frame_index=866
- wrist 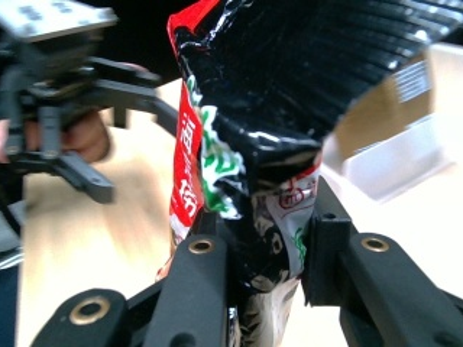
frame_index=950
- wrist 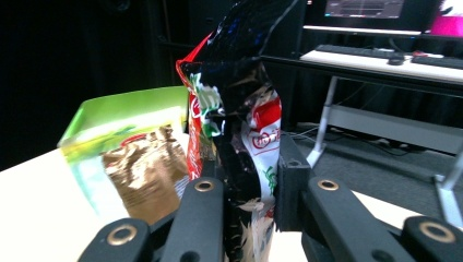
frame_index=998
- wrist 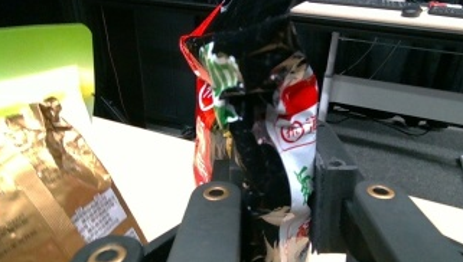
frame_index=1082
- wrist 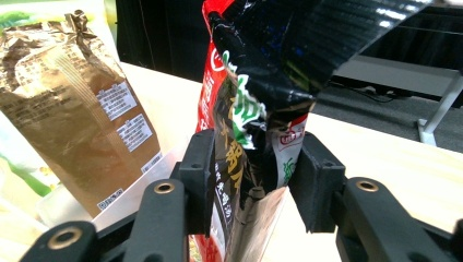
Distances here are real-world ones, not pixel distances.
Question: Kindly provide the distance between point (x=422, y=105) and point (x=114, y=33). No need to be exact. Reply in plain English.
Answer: About 213 centimeters.

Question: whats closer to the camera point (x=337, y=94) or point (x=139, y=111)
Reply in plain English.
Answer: Point (x=139, y=111), I think.

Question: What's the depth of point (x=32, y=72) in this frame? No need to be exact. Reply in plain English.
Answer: I'd estimate 16 centimeters.

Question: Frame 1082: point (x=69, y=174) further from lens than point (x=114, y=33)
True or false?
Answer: false

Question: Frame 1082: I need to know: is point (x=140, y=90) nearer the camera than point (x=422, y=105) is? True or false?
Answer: true

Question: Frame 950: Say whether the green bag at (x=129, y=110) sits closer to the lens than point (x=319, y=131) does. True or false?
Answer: true

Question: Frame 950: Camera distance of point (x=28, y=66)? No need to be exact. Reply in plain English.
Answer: Somewhere near 100 centimeters.

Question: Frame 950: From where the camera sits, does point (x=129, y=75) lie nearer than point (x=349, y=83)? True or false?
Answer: true

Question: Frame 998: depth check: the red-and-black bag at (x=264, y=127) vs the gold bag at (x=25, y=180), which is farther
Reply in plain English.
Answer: I think the gold bag.

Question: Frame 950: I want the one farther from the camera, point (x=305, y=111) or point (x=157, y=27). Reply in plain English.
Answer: Probably point (x=305, y=111).

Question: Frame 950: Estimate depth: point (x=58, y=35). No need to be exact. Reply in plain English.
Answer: That's 106 centimeters.

